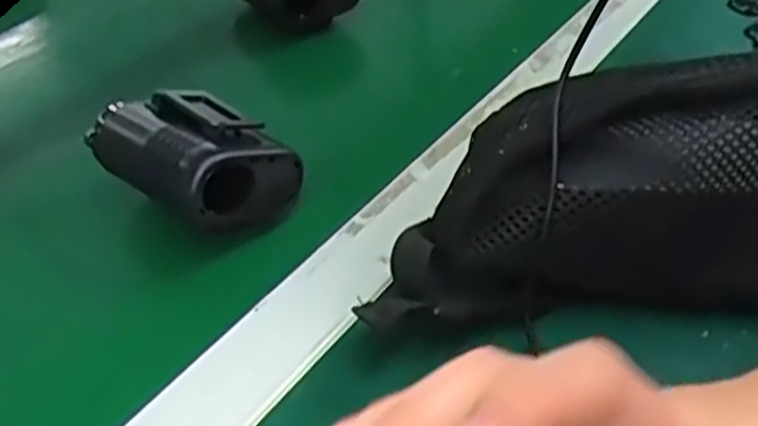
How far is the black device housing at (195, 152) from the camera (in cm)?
38.1
